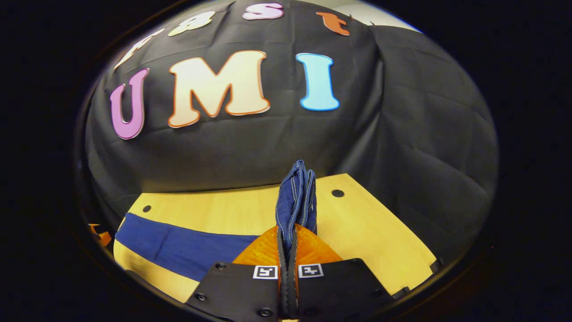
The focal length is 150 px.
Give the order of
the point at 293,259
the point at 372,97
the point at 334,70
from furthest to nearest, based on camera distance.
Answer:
the point at 372,97
the point at 334,70
the point at 293,259

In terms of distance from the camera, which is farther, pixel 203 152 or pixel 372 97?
pixel 372 97

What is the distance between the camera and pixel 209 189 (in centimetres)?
54.9

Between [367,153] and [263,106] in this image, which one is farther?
[367,153]

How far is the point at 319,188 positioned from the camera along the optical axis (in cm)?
59.4

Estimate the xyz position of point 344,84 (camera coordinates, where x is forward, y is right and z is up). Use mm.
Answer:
(502, 258, 400)

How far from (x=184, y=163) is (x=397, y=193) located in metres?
1.133

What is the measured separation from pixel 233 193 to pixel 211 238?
0.823ft

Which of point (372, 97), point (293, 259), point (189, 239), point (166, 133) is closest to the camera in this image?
point (293, 259)

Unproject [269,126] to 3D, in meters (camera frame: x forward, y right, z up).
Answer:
(0.491, -0.059, 0.155)

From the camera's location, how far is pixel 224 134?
452 mm

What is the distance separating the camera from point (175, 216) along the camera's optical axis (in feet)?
1.294

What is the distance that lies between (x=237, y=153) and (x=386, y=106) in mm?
831

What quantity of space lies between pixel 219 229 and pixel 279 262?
40.4cm

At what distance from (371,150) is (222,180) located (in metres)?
0.815

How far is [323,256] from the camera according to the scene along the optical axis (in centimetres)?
7.8

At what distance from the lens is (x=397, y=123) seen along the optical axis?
58.2cm

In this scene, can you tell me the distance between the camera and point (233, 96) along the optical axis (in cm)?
40.7

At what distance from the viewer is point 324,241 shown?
0.346 metres

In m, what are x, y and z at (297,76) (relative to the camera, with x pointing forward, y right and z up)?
(0.443, 0.042, 0.378)

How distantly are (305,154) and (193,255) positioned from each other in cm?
57.9

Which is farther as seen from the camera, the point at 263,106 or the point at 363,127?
the point at 363,127

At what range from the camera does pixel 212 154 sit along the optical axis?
469 mm
